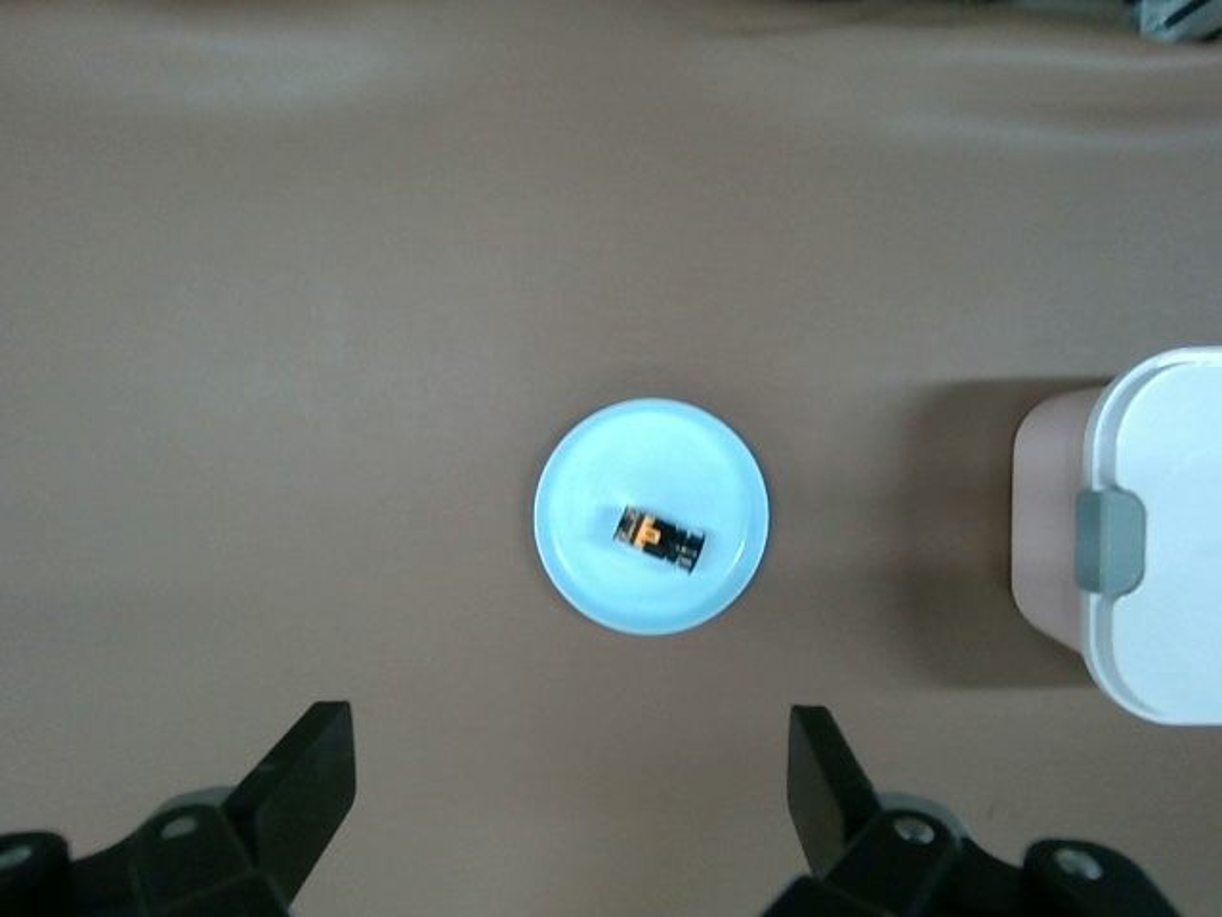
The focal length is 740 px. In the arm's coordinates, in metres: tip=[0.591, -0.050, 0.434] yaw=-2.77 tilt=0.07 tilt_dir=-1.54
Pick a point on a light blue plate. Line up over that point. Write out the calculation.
Light blue plate: at (659, 457)
Going straight down, the gripper lands at: (592, 533)
Offset right in the picture: about 0.055 m
Offset up in the picture: about 0.060 m
Picture right, in the arm's axes = (cos(yaw), sin(yaw)) = (cos(-2.77), sin(-2.77)) = (-0.932, -0.363)
Picture up, in the arm's axes = (-sin(yaw), cos(yaw)) = (0.363, -0.932)
Move = offset right * picture right + offset up * picture up = 0.055 * (-0.932, -0.363) + 0.060 * (0.363, -0.932) = (-0.029, -0.076) m
Target = tip + move = (0.591, -0.050) + (-0.029, -0.076) = (0.562, -0.126) m
Length of the move = sqrt((-0.029)^2 + (-0.076)^2) = 0.081 m
Already lined up (within 0.02 m)? 0.081 >= 0.02, so no
